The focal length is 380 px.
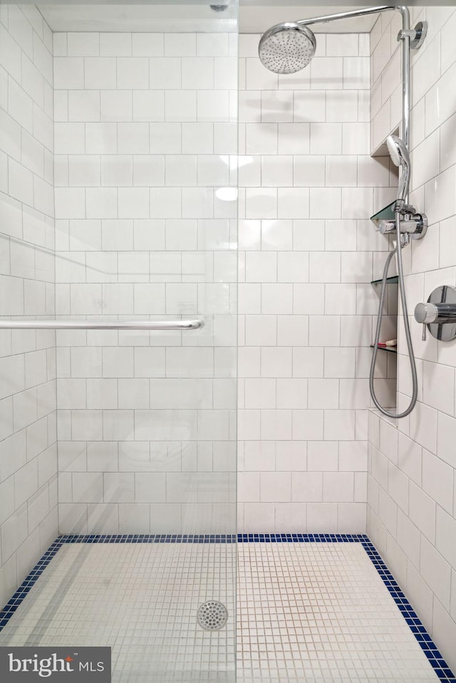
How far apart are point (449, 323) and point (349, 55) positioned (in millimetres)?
1508

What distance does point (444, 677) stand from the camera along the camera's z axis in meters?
1.19

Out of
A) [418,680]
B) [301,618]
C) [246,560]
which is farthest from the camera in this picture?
[246,560]

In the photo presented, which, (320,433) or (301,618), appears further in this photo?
(320,433)

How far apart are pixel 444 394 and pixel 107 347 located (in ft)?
3.58

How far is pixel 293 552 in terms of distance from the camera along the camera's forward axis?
1817 mm

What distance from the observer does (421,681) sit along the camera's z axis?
1.17m

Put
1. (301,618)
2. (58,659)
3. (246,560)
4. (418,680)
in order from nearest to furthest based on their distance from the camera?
(58,659)
(418,680)
(301,618)
(246,560)

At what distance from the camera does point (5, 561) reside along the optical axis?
97 cm

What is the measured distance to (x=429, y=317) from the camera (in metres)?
1.23

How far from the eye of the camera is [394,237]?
6.21 ft

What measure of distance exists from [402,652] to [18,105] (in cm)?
199

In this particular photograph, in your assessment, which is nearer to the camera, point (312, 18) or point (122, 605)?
point (122, 605)

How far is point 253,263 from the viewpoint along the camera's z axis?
1.94m

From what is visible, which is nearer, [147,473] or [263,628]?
[147,473]

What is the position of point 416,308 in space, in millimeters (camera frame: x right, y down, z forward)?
(635, -113, 1290)

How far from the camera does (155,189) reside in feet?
3.20

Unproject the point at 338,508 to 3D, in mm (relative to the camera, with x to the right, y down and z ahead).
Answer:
(567, 863, 1974)

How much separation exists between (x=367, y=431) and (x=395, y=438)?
329mm

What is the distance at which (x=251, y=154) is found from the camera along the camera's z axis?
1.91 m

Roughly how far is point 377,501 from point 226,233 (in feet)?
4.99

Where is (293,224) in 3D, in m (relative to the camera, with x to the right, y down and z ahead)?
(0.33, -0.59, 1.92)

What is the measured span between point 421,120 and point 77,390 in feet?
5.05
